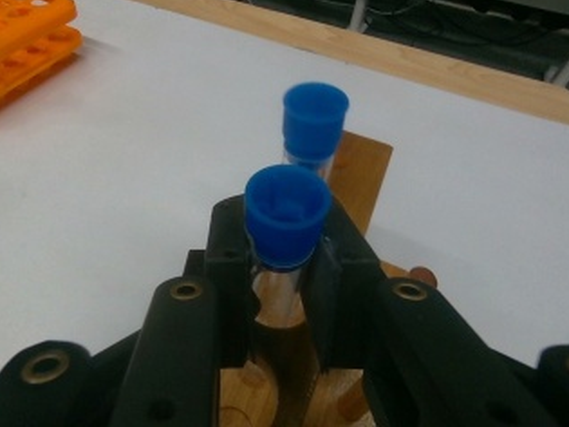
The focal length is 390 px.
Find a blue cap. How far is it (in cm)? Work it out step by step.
Location: (315, 100)
Endpoints: (316, 84), (316, 160)
Size in pixels = 160 - 84 = 76 px
Physical size ≈ 1.5 cm
Depth = focal length * physical size / size in pixels = 390 * 1.5 / 76 = 7.7 cm
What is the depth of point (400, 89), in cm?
31.7
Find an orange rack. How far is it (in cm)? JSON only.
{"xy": [4, 35], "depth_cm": 26.3}
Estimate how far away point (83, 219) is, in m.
0.227
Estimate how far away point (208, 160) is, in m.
0.260
